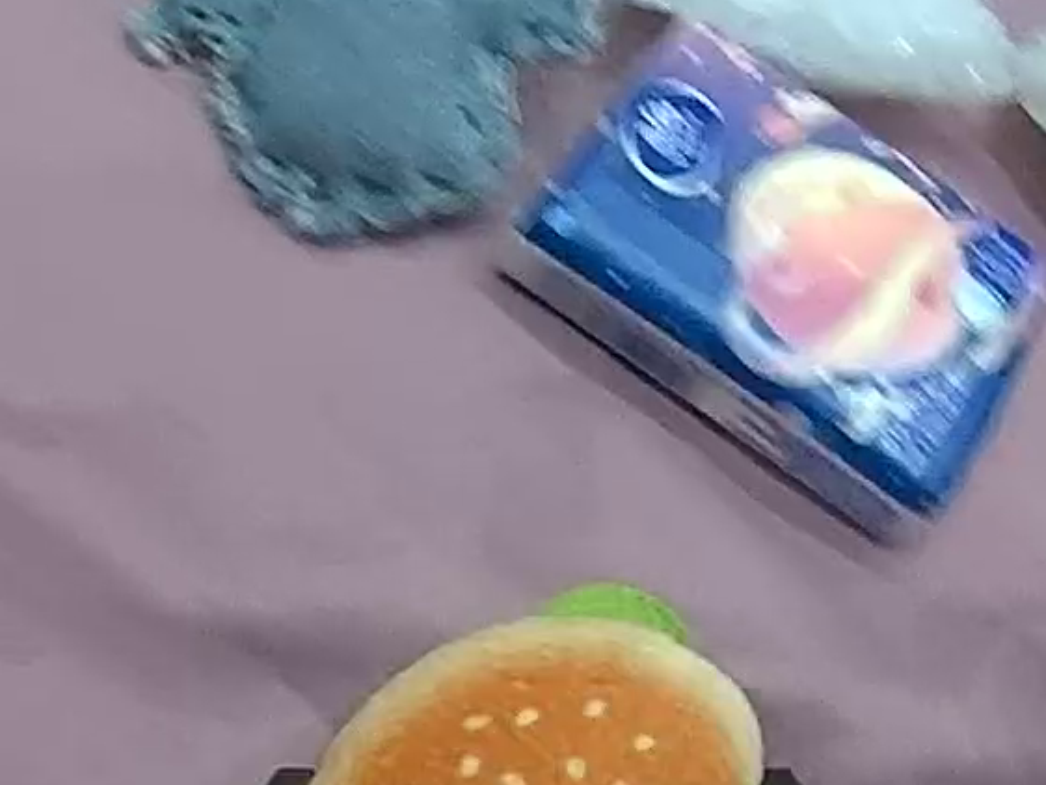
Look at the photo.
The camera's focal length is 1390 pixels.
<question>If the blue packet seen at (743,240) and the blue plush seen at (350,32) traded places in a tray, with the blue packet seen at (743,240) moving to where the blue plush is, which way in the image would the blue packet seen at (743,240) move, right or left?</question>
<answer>Left.</answer>
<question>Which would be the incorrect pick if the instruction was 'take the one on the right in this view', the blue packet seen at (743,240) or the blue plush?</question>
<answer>The blue plush.</answer>
